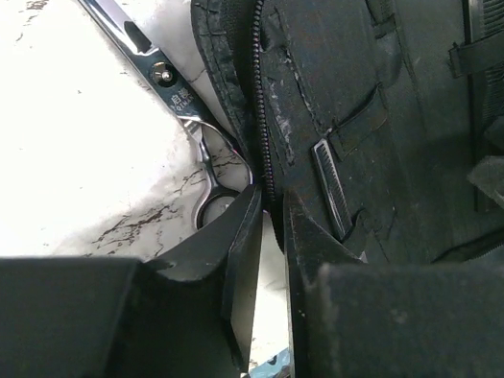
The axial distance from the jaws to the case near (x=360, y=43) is 2.6 inches.
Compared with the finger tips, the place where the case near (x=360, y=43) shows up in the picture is higher.
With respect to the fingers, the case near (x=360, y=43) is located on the right.
